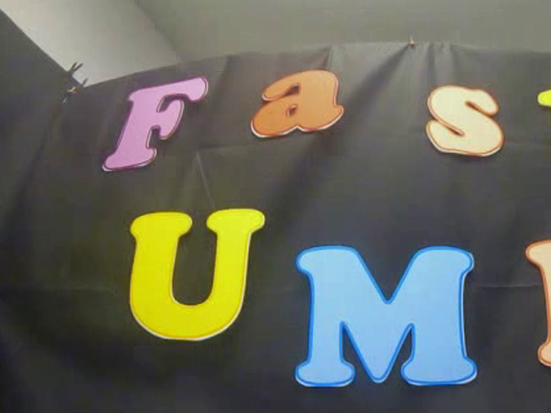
* **the spot at pixel (492,257) observed depth:** 29.8 in
* **dist the spot at pixel (166,212) to the spot at pixel (539,26):** 74.5 in
* **point-to-point distance the spot at pixel (433,393)–the spot at pixel (426,74):** 34.3 in
* **the spot at pixel (445,103) z-depth:** 37.9 in
* **depth of the spot at pixel (539,26):** 65.4 in
* **closer to viewer the spot at pixel (433,393) vs the spot at pixel (166,212):** The spot at pixel (433,393)
